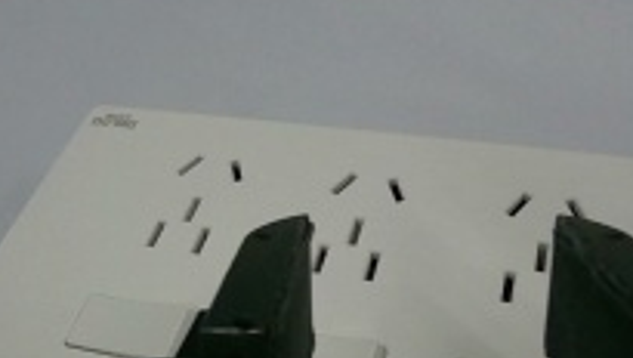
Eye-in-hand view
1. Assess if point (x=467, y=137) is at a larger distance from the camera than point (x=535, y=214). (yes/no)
yes
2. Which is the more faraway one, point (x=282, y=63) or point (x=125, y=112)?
point (x=282, y=63)
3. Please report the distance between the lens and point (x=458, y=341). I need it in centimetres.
roughly 13.7 cm
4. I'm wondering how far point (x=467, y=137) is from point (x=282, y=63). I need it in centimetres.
roughly 7.7 cm
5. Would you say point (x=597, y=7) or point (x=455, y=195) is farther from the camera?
point (x=597, y=7)
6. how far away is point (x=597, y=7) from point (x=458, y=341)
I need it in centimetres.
roughly 15.6 cm
